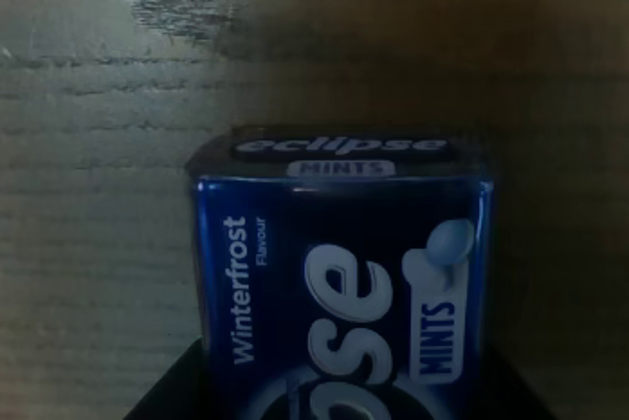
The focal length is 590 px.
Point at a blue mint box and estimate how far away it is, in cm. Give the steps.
Pixel: (346, 215)
Endpoints: (200, 303), (483, 303)
Span in pixels = 483 - 200 = 283 px
Real span: about 3.6 cm
Distance = focal length * real span / span in pixels = 590 * 3.6 / 283 = 7.5 cm
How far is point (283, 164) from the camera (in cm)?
7.3
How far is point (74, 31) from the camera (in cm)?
8.9
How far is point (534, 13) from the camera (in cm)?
8.8
